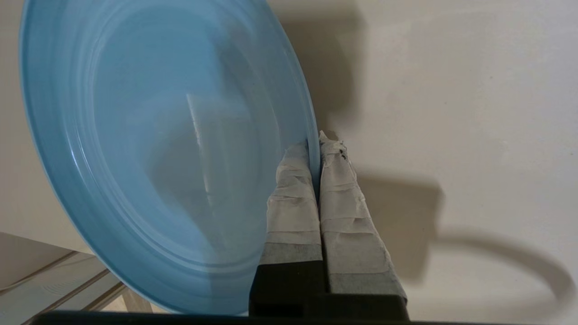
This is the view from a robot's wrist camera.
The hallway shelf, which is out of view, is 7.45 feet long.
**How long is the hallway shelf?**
The hallway shelf is 7.45 feet long.

**Compute the depth of the plate @ <158, 149> in camera coordinates. I need it in m.**
0.197

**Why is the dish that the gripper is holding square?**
The dish isn't square; it has a rounded rim.

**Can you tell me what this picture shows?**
A gripper with two tape-wrapped fingers is pinching the rim of a round blue dish above a pale surface with shadows on it.

**What's the camera depth reading for the spot at pixel <61, 90>, in m?**
0.181

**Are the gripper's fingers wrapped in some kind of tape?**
Yes, both fingers are wrapped in pale, wrinkled tape.

**I need to know which is nearer the camera, the spot at pixel <397, 58> or the spot at pixel <93, 201>.**
spot at pixel <397, 58>

